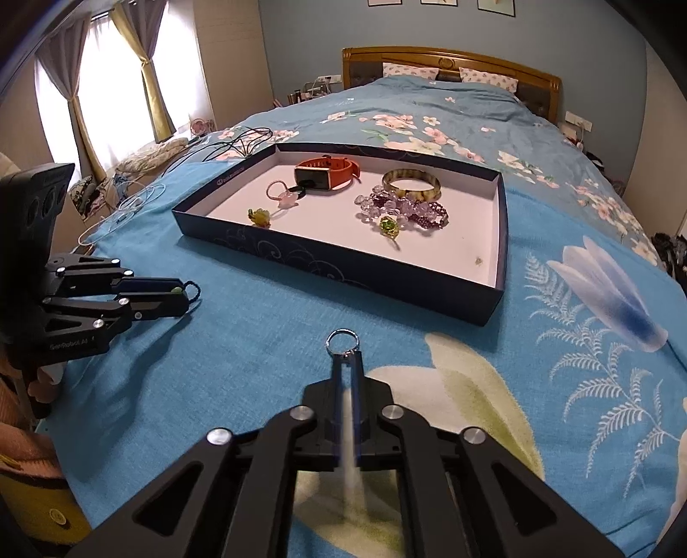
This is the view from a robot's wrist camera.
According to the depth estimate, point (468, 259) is 18 centimetres from the camera.
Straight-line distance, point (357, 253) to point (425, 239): 8 centimetres.
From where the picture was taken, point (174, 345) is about 15 centimetres away.
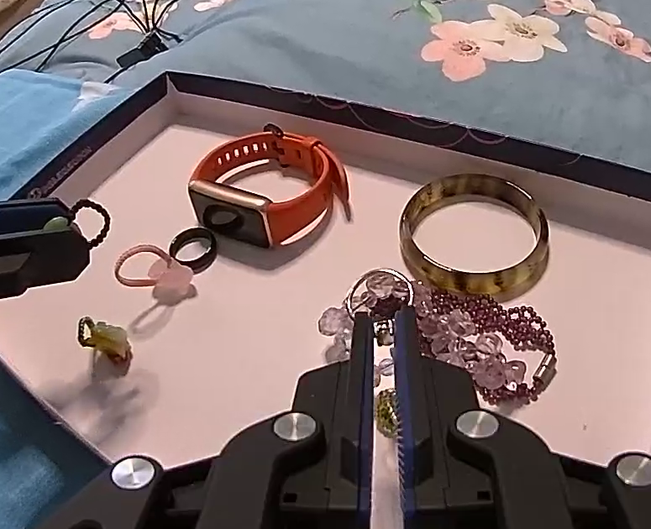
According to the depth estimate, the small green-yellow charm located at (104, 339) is 19 centimetres from the camera.
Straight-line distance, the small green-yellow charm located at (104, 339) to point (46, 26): 85 centimetres.
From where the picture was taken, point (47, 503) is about 16 centimetres away.
